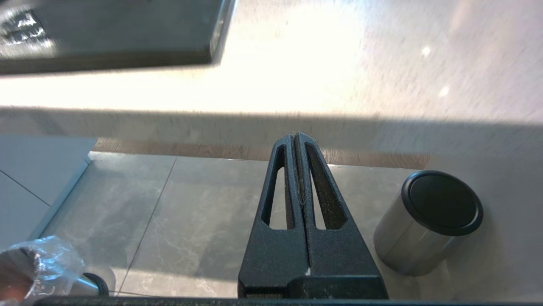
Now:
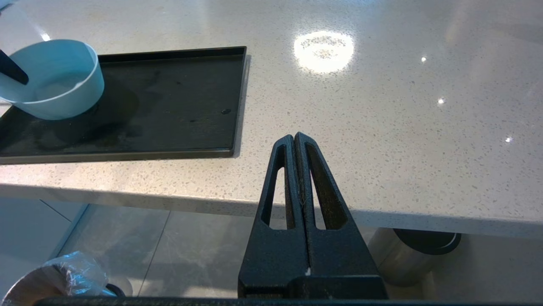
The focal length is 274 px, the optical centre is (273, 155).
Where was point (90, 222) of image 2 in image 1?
[73, 208]
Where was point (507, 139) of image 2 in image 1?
out of view
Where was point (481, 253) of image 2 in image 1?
[507, 234]
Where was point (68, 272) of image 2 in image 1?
[37, 255]
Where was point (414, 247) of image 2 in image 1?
[430, 227]
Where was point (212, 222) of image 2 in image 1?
[205, 207]
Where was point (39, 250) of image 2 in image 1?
[12, 236]
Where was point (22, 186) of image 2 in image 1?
out of view
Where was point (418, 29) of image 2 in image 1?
out of view
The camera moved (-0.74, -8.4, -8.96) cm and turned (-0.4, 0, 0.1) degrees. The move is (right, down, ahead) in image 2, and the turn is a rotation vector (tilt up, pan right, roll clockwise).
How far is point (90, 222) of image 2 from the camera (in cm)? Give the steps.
Match in image 1: (73, 208)
Lens distortion: small
Corrected for the turn = (73, 208) rotated by (0.4, 0, -0.1) degrees = (73, 206)
Shift in x = 73 - 90 = -17 px
Pixels from centre = 73 - 273 = -200 px
Depth = (focal length · move right - pixels from centre · move ahead) / shift = (274 · (-0.74) - (-200) · (-8.96)) / (-17) = (-202.76 - 1792) / (-17) = -1994.76 / (-17) = 117.3 cm
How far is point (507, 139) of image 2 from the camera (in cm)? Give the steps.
Match in image 1: out of view, so can't triangulate
Depth ≈ 33.0 cm
